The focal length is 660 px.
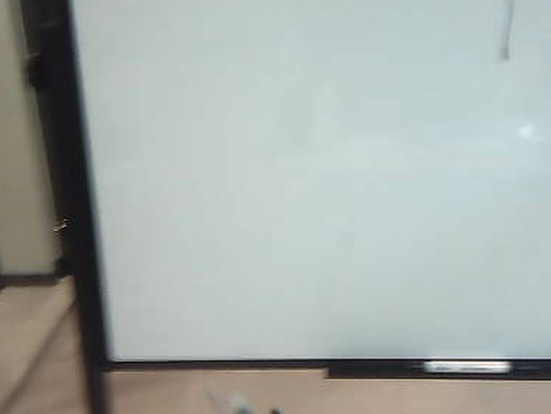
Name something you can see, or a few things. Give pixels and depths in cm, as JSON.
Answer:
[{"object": "whiteboard", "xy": [351, 111], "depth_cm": 77.4}]

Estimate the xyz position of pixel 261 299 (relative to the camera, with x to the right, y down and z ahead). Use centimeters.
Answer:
(-1.8, 12.3, 88.1)

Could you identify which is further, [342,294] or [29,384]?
[29,384]

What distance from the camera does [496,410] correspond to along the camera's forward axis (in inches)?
70.91

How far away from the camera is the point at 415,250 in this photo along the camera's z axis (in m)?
0.840

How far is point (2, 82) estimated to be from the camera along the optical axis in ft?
7.054

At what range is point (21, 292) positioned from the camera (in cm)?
252.0

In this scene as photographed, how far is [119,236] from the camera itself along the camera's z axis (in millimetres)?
857

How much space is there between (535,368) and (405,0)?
20.39 inches

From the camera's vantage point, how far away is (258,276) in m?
0.868

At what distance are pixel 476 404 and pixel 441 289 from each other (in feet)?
3.670

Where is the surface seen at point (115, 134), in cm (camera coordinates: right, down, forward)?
(-19.2, -8.8, 80.4)

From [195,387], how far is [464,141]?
1.417 m

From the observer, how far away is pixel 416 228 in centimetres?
82.8

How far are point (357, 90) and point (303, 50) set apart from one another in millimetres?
79

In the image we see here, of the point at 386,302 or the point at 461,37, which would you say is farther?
the point at 386,302

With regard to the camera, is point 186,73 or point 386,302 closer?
point 186,73

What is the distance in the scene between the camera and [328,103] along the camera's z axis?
772 millimetres
